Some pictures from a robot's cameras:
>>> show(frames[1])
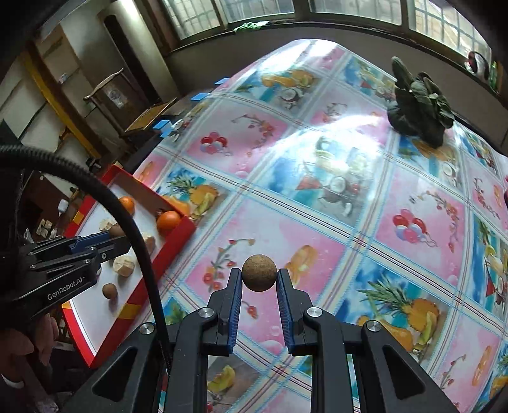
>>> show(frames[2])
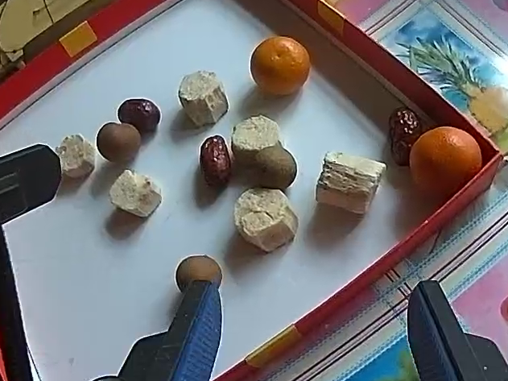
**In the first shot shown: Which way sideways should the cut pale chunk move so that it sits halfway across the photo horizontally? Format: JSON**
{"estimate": "right"}

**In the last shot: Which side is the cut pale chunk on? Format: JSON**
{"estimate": "right"}

